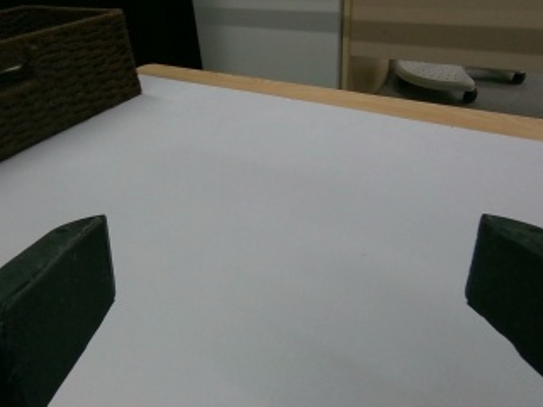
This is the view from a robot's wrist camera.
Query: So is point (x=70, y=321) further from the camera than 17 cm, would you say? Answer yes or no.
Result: no
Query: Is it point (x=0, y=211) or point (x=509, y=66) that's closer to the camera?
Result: The closer one is point (x=0, y=211).
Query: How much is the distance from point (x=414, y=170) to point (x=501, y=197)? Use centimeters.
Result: roughly 7.2 cm
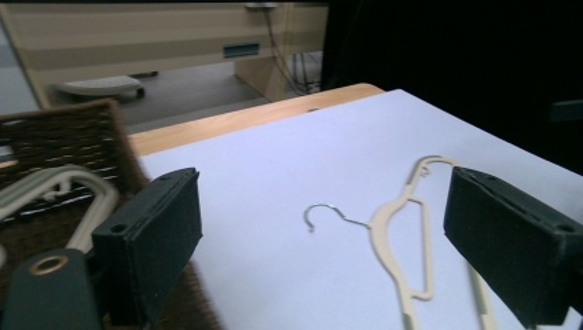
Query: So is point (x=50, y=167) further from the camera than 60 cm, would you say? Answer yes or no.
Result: no
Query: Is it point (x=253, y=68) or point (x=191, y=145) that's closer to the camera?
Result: The closer one is point (x=191, y=145).
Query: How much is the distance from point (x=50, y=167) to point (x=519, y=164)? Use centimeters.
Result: roughly 67.8 cm
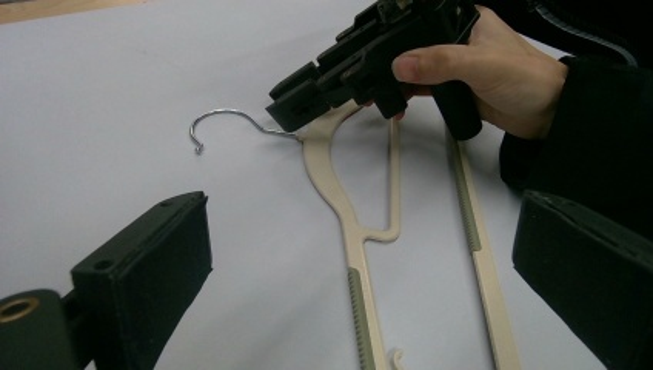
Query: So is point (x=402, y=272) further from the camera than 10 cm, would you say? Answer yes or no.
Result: yes
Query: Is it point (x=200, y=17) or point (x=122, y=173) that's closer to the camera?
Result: The closer one is point (x=122, y=173).
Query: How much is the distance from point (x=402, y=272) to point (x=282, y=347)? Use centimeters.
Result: roughly 7.6 cm
